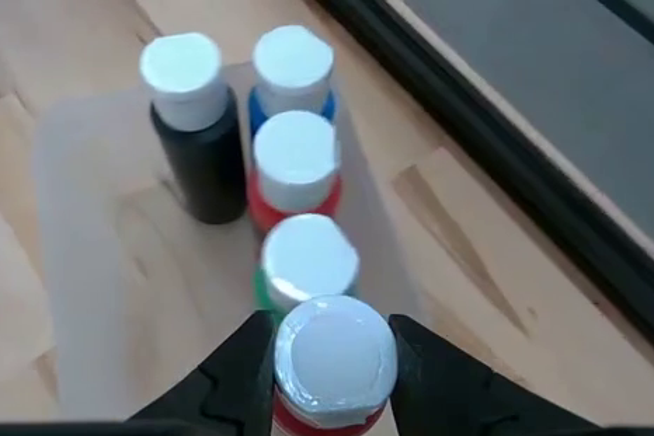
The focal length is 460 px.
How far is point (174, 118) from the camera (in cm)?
15.8
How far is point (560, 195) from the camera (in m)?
0.229
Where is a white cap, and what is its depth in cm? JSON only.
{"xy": [331, 355], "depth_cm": 9.2}
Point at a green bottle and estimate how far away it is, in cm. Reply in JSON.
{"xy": [306, 267], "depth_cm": 11.2}
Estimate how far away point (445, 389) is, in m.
0.071
